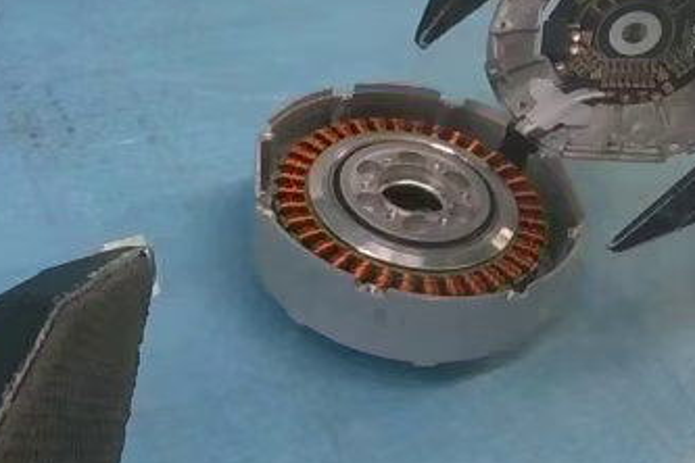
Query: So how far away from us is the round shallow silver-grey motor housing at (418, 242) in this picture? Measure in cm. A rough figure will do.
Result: 22 centimeters
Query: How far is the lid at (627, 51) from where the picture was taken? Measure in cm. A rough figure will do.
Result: 23 centimeters
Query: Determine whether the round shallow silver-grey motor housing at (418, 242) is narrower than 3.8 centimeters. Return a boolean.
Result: false
